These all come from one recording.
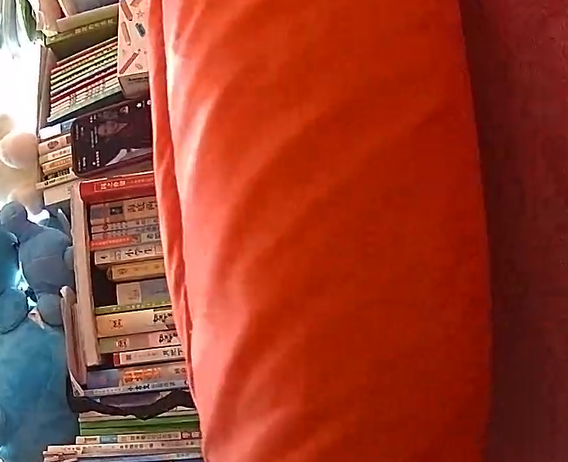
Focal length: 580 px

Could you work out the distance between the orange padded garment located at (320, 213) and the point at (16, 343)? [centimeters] They're about 60.0cm apart.
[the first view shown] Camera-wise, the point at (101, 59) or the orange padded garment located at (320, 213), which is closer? the orange padded garment located at (320, 213)
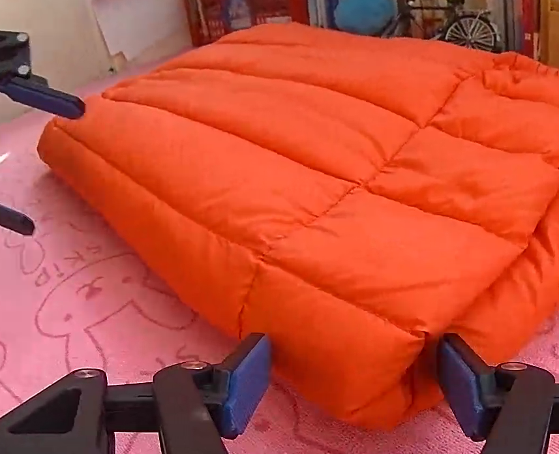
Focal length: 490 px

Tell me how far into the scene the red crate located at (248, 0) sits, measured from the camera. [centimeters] 78.6cm, roughly.
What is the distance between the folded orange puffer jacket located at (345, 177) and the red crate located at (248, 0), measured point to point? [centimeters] About 69.1cm, straight-line.
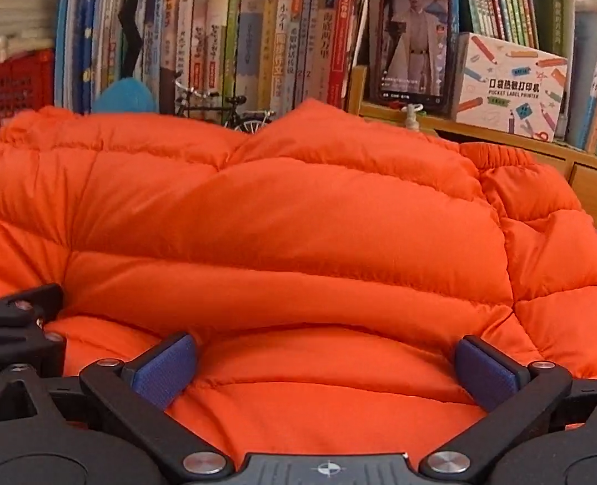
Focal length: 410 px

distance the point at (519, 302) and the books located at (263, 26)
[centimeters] Close to 39.8cm.
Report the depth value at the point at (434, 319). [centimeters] I'd estimate 14.5cm.
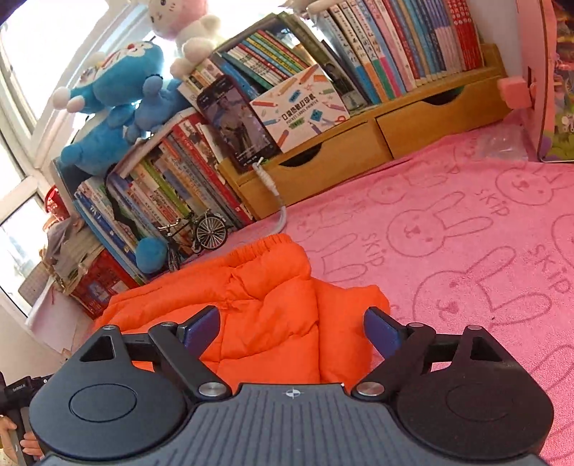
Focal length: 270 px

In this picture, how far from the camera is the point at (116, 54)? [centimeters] It's about 31.4cm away.
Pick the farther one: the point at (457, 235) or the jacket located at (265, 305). The point at (457, 235), it's more distant.
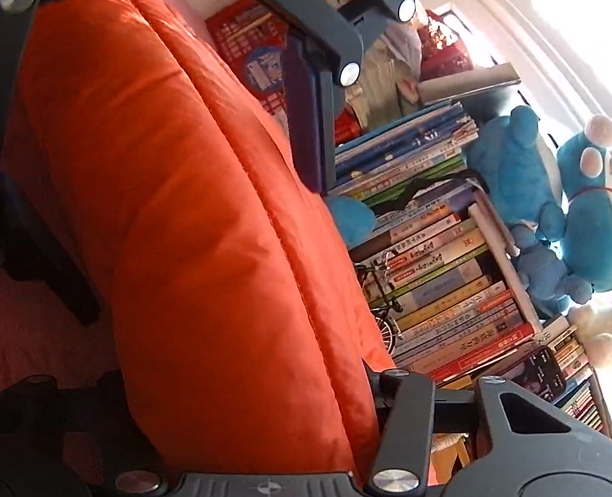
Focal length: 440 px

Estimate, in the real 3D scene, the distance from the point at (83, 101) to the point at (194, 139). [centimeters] Roughly 3.5cm in a straight line.
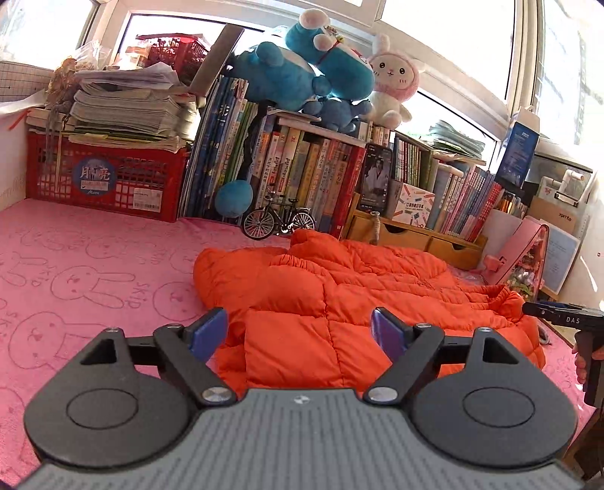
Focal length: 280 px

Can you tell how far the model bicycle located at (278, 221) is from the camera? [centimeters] Estimated at 57.1cm.
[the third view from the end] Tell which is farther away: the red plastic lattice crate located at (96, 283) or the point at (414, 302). Probably the red plastic lattice crate located at (96, 283).
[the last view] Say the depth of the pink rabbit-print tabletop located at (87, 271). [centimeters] Maybe 26.8cm.
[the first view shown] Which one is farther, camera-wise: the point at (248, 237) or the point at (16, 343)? The point at (16, 343), by depth.
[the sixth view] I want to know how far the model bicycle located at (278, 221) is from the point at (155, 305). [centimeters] Just about 34.3cm.
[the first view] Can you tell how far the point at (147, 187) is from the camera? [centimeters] The depth is 60.6cm.
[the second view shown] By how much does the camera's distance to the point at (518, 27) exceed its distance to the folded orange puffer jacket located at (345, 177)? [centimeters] That's about 27.7cm.
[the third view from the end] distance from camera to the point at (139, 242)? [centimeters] That's 50.8cm.
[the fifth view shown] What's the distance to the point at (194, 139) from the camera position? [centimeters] 7.9cm from the camera.
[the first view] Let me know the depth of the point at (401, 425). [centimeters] Its depth is about 7.0cm.
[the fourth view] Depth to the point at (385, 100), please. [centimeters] Around 33.8cm.
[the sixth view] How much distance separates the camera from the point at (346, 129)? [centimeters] I'd estimate 60.0cm.
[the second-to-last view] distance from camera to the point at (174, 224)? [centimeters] I'd estimate 7.3cm.
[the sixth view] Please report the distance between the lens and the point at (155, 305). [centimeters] It's about 26.5cm away.
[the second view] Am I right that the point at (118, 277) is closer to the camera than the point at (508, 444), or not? Nope
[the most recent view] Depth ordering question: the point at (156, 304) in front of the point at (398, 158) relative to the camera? Yep
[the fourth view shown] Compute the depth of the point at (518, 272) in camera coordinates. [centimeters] The point at (518, 272) sits about 15.0cm away.
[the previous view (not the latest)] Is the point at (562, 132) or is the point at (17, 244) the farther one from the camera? The point at (562, 132) is farther.
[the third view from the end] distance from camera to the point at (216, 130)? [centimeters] 41.4cm, roughly.
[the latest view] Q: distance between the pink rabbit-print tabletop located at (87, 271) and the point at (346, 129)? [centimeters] About 57.3cm, straight-line.
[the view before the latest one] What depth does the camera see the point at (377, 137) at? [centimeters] Somewhere near 60.6cm.
